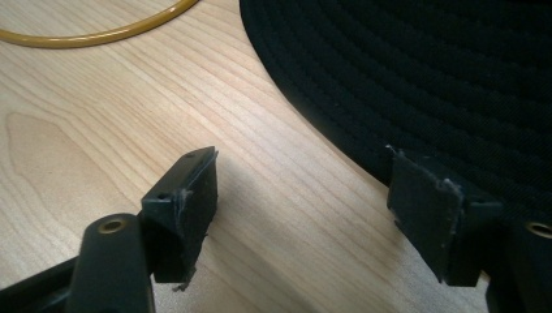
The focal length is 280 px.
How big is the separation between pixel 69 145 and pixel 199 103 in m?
0.06

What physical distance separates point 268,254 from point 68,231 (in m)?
0.08

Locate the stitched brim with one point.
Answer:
(417, 72)

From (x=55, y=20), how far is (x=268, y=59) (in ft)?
0.43

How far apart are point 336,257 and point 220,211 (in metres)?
0.05

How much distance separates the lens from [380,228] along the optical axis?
0.11m

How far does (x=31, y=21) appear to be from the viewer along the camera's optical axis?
0.16 m

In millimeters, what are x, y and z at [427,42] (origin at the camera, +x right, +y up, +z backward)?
(61, 46, -113)

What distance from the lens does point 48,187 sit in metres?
0.12

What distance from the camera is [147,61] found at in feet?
0.49

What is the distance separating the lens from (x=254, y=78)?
0.468 ft

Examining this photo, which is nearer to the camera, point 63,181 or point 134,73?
point 63,181

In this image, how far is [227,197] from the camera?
113 mm

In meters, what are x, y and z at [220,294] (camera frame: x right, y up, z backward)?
(-0.019, -0.047, -0.096)

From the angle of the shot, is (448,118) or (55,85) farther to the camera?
(55,85)

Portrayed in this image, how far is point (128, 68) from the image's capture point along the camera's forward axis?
147mm

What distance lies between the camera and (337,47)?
0.435ft

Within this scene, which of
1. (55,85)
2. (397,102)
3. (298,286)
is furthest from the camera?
(55,85)
